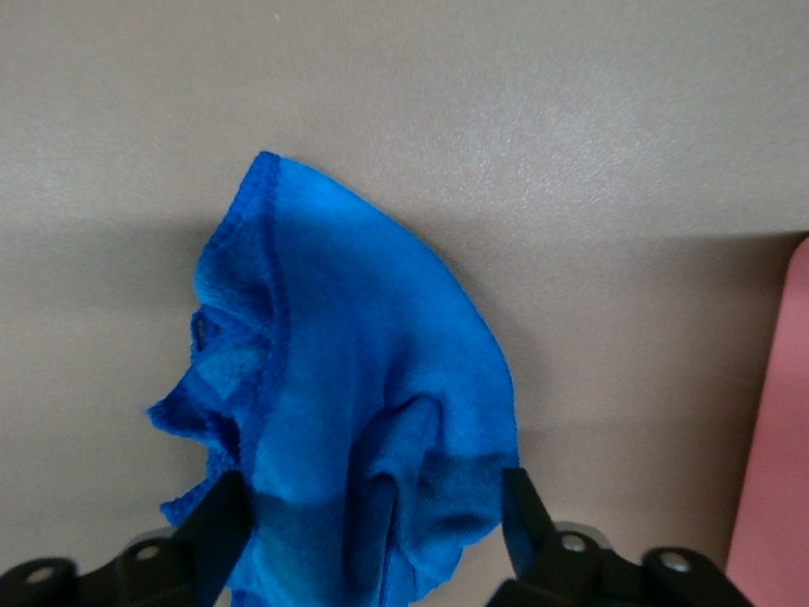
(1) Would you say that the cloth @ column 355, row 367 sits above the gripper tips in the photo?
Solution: yes
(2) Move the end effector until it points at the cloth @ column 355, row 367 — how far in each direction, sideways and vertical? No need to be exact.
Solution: left: 0 centimetres, up: 4 centimetres
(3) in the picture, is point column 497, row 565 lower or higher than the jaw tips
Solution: lower
